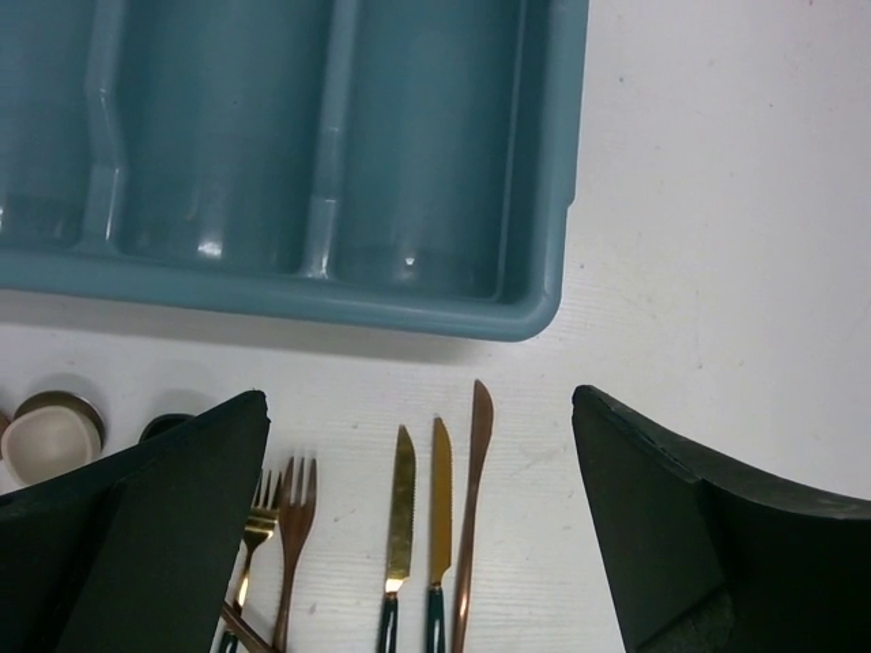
Operator: If you cut the picture in two and binned the half with the copper fork near (297,504), which half, right or left, did you bin?
Robot: left
Operator: To put the gold fork near (261,523) at the image centre by sliding the object itself, should it move left or right?
Robot: right
Operator: Before grasping, the arm should get the copper fork near (297,504) into the image centre. Should the camera yaw left or right?
Robot: left
